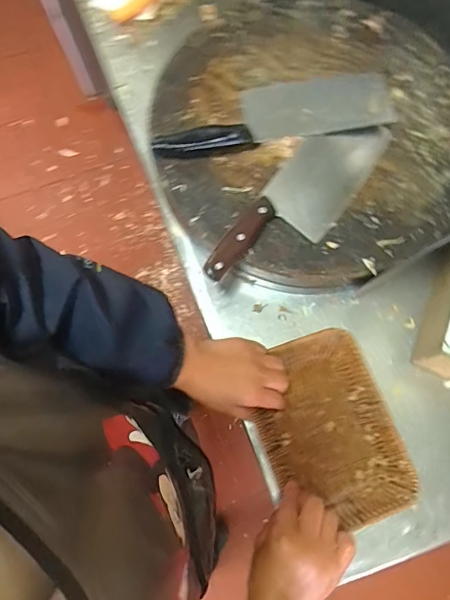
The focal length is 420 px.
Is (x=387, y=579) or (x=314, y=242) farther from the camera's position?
(x=387, y=579)

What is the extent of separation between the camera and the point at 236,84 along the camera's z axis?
587 mm

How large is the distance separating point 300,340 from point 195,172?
0.820ft

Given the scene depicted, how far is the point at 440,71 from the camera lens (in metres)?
0.586

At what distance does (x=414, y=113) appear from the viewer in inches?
21.99

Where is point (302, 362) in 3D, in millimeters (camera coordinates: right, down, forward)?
(96, 77, 523)

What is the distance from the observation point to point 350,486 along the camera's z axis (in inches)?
18.96

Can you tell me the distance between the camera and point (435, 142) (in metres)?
0.548

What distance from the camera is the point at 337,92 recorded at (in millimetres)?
528

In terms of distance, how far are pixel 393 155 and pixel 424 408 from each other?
322 millimetres

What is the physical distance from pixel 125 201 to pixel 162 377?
1.220m

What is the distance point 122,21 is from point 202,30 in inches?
6.84

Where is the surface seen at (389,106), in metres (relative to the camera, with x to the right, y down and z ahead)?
(0.213, -0.250, 0.545)

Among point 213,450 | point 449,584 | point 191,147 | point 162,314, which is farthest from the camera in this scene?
point 449,584

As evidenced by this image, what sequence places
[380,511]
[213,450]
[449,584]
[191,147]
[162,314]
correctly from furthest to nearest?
[449,584]
[213,450]
[191,147]
[380,511]
[162,314]

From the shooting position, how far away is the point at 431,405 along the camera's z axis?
51.9 centimetres

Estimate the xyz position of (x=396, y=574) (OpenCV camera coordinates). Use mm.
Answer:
(631, 1009, 1550)

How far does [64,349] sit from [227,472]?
3.490 feet

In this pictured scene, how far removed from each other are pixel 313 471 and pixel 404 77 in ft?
1.730

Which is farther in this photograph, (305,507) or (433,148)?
(433,148)

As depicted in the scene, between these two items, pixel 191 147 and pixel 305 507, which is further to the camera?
pixel 191 147

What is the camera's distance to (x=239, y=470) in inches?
49.85

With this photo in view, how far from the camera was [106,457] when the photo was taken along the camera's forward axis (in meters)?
0.269
